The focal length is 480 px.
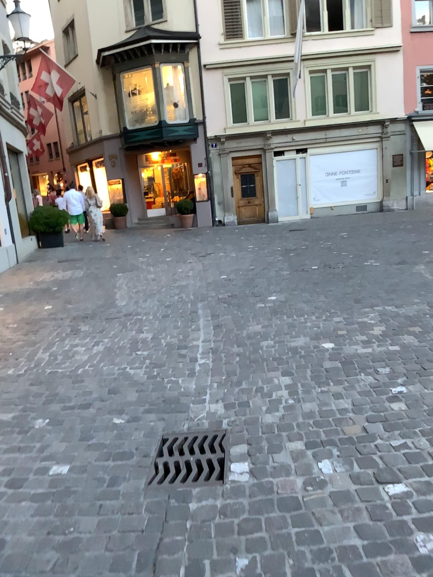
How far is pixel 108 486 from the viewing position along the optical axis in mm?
2240

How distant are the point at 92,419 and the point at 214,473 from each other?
965 mm

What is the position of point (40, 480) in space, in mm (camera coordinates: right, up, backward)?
(-840, -951, -2312)

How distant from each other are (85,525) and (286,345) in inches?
90.9

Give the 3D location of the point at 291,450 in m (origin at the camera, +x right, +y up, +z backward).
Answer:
(0.38, -0.84, -2.40)

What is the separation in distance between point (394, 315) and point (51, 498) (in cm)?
321

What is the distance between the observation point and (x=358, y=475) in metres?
2.12

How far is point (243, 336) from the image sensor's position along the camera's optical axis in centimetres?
429

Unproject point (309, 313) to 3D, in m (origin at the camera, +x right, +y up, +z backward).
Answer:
(0.91, -0.30, -4.70)

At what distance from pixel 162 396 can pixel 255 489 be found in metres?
1.22

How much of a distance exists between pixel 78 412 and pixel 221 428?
93 cm

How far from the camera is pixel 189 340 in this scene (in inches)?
170

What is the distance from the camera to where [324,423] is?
2621mm

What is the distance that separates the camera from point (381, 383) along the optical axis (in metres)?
3.02

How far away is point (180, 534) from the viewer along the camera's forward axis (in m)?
1.89

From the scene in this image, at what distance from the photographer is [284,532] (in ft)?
6.03

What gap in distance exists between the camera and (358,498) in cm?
198
